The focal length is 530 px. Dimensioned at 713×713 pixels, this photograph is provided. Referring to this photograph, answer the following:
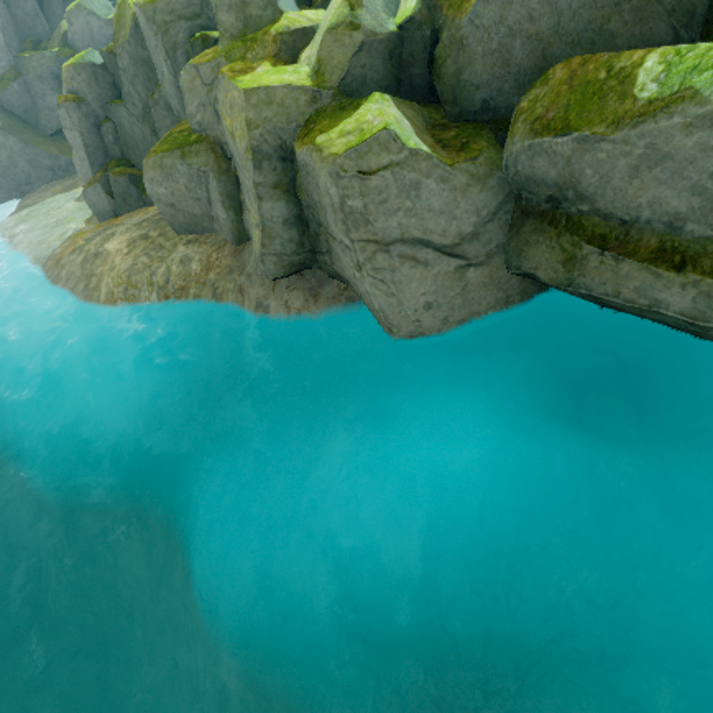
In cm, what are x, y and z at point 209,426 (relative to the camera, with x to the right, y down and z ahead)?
(-393, 179, 1395)

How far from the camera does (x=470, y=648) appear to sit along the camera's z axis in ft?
32.8

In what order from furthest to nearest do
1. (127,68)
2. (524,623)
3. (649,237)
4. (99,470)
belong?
(127,68) → (99,470) → (524,623) → (649,237)

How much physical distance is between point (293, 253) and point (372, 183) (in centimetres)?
333

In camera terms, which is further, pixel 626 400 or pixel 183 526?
pixel 183 526

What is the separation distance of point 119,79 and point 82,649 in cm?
1979

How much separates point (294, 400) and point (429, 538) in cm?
415

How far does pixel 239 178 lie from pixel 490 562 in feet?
35.1

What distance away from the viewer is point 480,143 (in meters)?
9.58

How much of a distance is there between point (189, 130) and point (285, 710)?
14.0m

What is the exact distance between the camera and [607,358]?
10566mm

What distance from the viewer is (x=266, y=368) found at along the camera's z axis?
1267 centimetres

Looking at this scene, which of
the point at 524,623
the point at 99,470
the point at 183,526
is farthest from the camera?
the point at 99,470

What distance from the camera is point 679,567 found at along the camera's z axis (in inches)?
341

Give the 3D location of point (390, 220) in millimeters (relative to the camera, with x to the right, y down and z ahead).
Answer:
(584, -2458, 9265)

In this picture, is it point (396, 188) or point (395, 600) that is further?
point (395, 600)

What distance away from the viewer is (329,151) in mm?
8967

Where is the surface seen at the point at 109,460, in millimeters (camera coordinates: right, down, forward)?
(-7197, 2959, 15212)

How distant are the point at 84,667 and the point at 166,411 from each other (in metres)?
8.56

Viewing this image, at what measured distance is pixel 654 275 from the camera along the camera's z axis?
26.3ft

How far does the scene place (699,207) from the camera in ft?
24.4

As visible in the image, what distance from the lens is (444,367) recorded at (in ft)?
37.0
